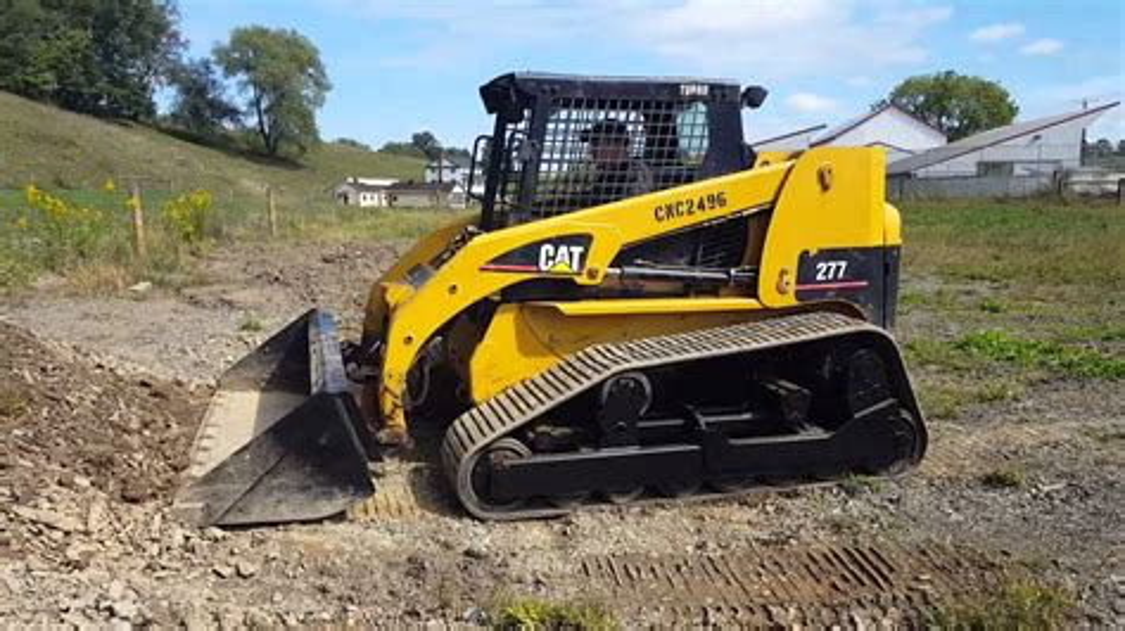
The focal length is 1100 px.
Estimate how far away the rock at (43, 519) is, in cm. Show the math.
Edge pixels: (11, 507), (84, 528)
Actual span: about 33.7 cm
Apparent span = sqrt((84 - 11)^2 + (528 - 507)^2) = 76 px
Depth = focal length * actual span / apparent span = 1100 * 33.7 / 76 = 487.8 cm
